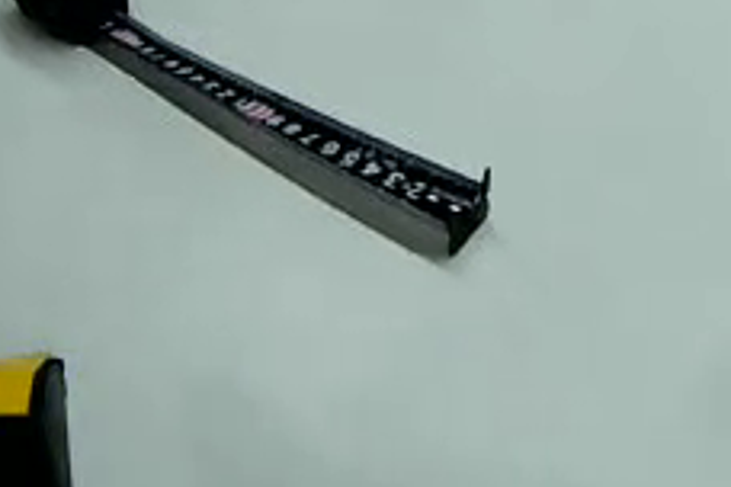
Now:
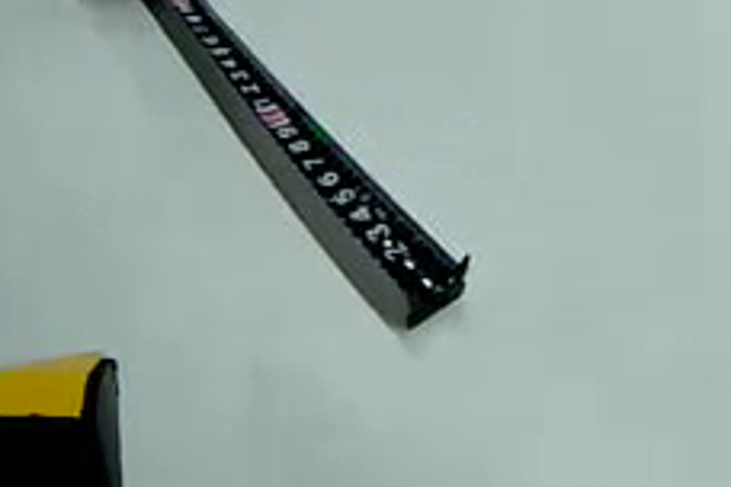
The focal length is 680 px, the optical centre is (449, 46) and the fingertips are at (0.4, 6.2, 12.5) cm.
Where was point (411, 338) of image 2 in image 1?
[454, 264]
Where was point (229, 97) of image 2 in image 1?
[204, 107]
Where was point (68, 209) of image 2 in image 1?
[70, 247]
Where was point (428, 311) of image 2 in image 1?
[465, 234]
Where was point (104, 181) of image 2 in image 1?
[99, 212]
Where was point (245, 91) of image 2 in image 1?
[221, 97]
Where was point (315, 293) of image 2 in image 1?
[337, 248]
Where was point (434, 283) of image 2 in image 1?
[463, 207]
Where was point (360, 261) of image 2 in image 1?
[384, 208]
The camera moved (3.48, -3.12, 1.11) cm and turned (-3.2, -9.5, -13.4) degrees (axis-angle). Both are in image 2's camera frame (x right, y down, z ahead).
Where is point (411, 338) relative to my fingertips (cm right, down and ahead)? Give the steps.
In image 1: (454, 264)
Lens distortion: large, but it mostly cancels out here
Without the rotation = (454, 264) rotated by (3.2, 9.5, 13.4) degrees = (520, 233)
Disparity in x = 520 - 411 = 109 px
Pixels from centre = 520 - 449 = 71 px
Depth = (focal length * move right - pixels from centre * move ahead) / disparity = (680 * 3.48 - 71 * 1.11) / 109 = (2366.4 - 78.81) / 109 = 2287.59 / 109 = 21.0 cm
Right of the camera ~ -1.2 cm
Down from the camera ~ 9.6 cm
Offset = (right, down, depth) - fingertips = (-1.2, 9.6, 21.0) - (0.4, 6.2, 12.5) = (-1.6, 3.4, 8.5) cm
Would the fingertips close on that exact spot? no
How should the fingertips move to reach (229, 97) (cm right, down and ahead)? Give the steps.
In image 1: (204, 107)
Lens distortion: small
Without the rotation = (204, 107) rotated by (3.2, 9.5, 13.4) degrees = (322, 24)
Disparity in x = 322 - 229 = 93 px
Pixels from centre = 322 - 449 = -127 px
Depth = (focal length * move right - pixels from centre * move ahead) / disparity = (680 * 3.48 - (-127) * 1.11) / 93 = (2366.4 - (-140.97)) / 93 = 2507.37 / 93 = 27.0 cm
Right of the camera ~ -9.1 cm
Down from the camera ~ 2.1 cm
Offset = (right, down, depth) - fingertips = (-9.1, 2.1, 27.0) - (0.4, 6.2, 12.5) = (-9.5, -4.1, 14.5) cm
Would the fingertips close on that exact spot? no
